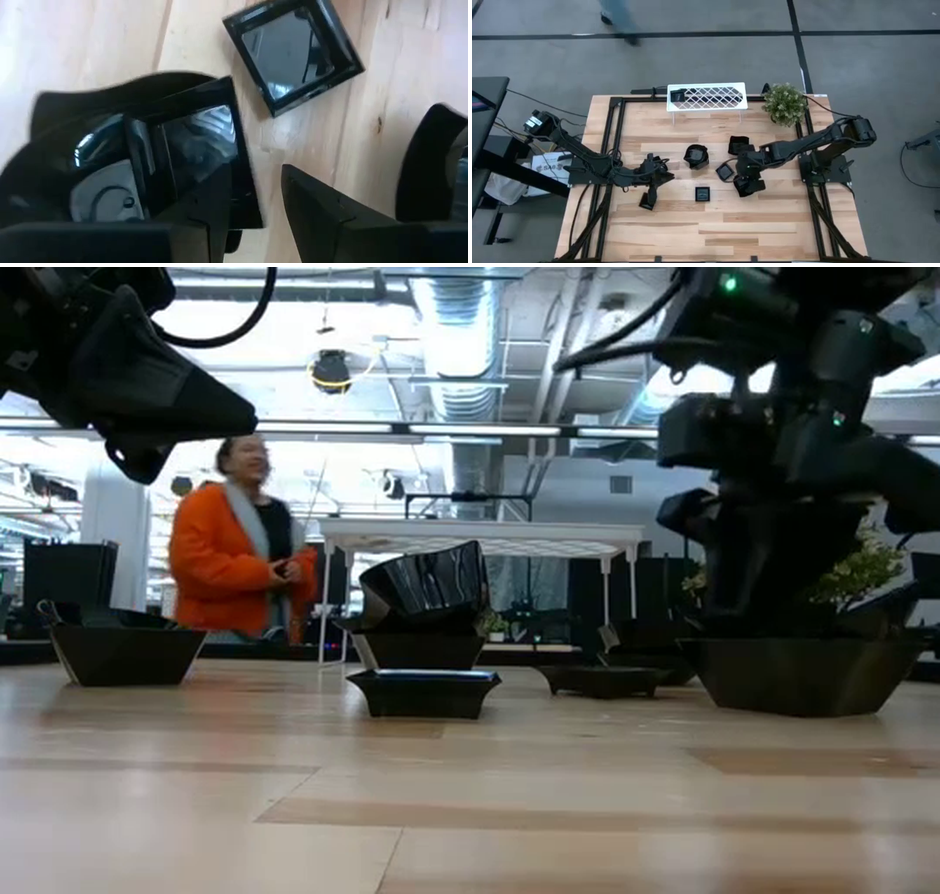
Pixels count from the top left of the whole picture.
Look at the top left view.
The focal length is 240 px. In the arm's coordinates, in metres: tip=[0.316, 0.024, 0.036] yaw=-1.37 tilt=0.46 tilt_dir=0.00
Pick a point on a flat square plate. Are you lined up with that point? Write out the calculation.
Flat square plate: at (293, 50)
Going straight down, the gripper lands at: (246, 168)
Gap right in the image: about 0.027 m
Gap up in the image: about 0.071 m
Image right, in the arm's axes = (cos(yaw), sin(yaw)) = (cos(-1.37), sin(-1.37)) = (0.199, -0.980)
Image up, in the arm's axes = (-sin(yaw), cos(yaw)) = (0.980, 0.199)
Move = gap right * image right + gap up * image up = 0.027 * (0.199, -0.980) + 0.071 * (0.980, 0.199) = (0.075, -0.012) m
Goal = tip + move = (0.316, 0.024) + (0.075, -0.012) = (0.391, 0.012) m
Distance to move = sqrt(0.075^2 + (-0.012)^2) = 0.076 m
Lined up (within 0.02 m)? 0.076 >= 0.02, so no
